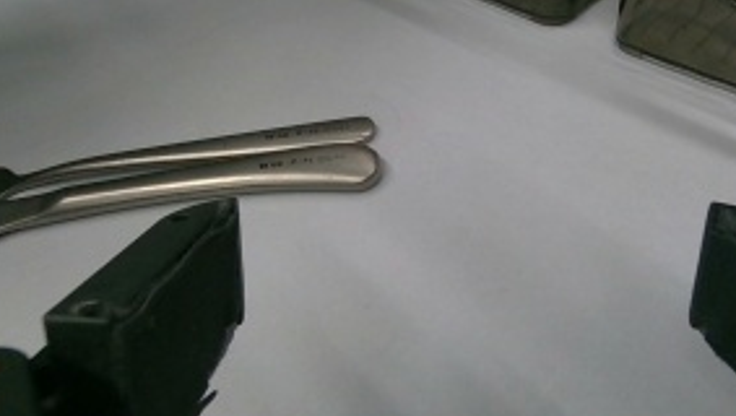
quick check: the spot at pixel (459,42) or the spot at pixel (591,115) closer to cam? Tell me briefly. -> The spot at pixel (591,115).
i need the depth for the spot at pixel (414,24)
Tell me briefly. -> Looks like 0.237 m.
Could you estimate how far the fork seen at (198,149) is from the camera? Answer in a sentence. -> That's 0.204 m.
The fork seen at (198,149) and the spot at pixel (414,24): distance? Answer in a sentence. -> I get 0.103 m.
